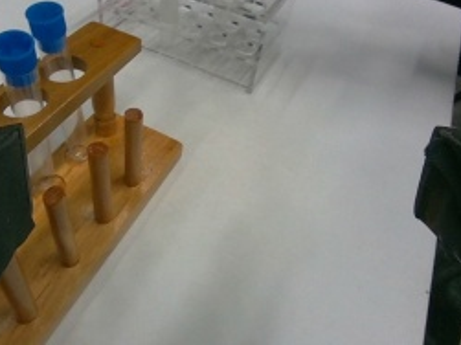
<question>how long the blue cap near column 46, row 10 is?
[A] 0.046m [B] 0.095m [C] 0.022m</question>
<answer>C</answer>
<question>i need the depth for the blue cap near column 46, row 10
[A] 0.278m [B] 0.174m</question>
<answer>B</answer>
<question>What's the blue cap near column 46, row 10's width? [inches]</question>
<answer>0.6in</answer>
